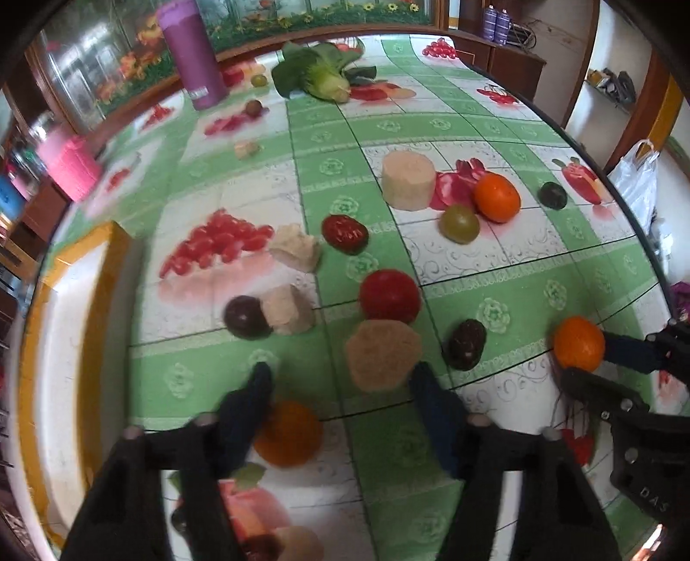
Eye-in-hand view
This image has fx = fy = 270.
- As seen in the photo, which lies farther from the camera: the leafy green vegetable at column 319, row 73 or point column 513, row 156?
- the leafy green vegetable at column 319, row 73
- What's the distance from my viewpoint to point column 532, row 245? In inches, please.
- roughly 6.2 inches
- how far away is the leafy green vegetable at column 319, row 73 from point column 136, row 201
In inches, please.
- roughly 10.1 inches
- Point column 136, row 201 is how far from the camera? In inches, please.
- roughly 8.7 inches
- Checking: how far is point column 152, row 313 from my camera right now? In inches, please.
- roughly 6.0 inches
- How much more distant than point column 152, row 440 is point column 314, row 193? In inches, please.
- roughly 5.2 inches
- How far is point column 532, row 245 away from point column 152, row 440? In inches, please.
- roughly 9.3 inches
